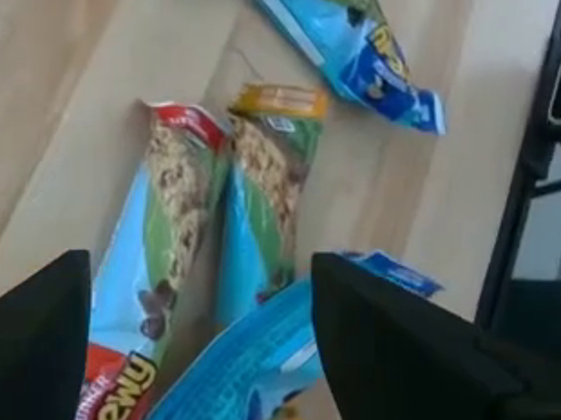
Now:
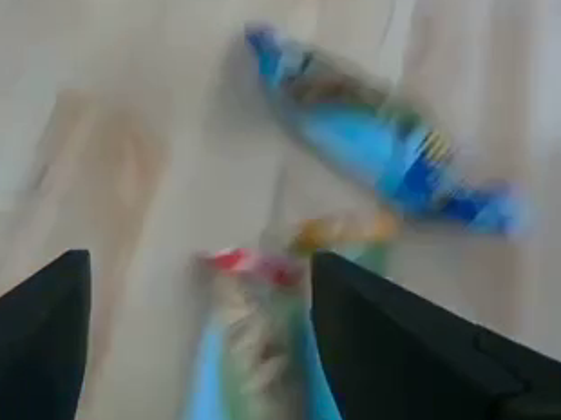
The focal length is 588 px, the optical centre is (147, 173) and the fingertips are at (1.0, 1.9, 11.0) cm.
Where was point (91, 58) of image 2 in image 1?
out of view
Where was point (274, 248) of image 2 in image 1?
[215, 107]
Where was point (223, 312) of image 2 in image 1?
[157, 160]
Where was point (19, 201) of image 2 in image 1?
out of view
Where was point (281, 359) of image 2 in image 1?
[201, 212]
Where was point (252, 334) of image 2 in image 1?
[179, 184]
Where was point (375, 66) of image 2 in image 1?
out of view
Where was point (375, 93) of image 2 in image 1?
out of view
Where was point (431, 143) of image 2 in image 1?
[379, 34]
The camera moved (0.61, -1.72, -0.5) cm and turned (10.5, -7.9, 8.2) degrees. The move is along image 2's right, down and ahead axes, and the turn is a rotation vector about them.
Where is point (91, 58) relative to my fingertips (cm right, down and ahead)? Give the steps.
Match in image 1: out of view, so can't triangulate
Depth ≈ 20.9 cm
Right of the camera = (x - centre x) * depth / focal length = (91 - 147) * 20.9 / 588 = -2.0 cm
Down from the camera = (y - centre y) * depth / focal length = (58 - 173) * 20.9 / 588 = -4.1 cm
From the fingertips = (right, down, depth) - fingertips = (-2.0, -4.1, 20.9) - (1.0, 1.9, 11.0) = (-3.0, -6.0, 9.9) cm
Between the fingers? no
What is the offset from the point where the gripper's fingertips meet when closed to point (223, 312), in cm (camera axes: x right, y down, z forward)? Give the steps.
Match in image 1: (157, 160)
Lens distortion: small
With the camera's turn undone = (157, 160) rotated by (-10.5, 7.9, -8.2) degrees = (245, 262)
Shift in y = 262 - 312 = -50 px
Pixels from centre = 262 - 173 = 89 px
Depth = (focal length * move down - pixels from centre * move ahead) / shift = (588 * (-1.72) - 89 * (-0.5)) / (-50) = (-1011.36 - (-44.5)) / (-50) = -966.86 / (-50) = 19.3 cm
Right of the camera = (x - centre x) * depth / focal length = (223 - 147) * 19.3 / 588 = 2.5 cm
Down from the camera = (y - centre y) * depth / focal length = (312 - 173) * 19.3 / 588 = 4.6 cm
From the fingertips = (right, down, depth) - fingertips = (2.5, 4.6, 19.3) - (1.0, 1.9, 11.0) = (1.5, 2.7, 8.3) cm
Between the fingers? no
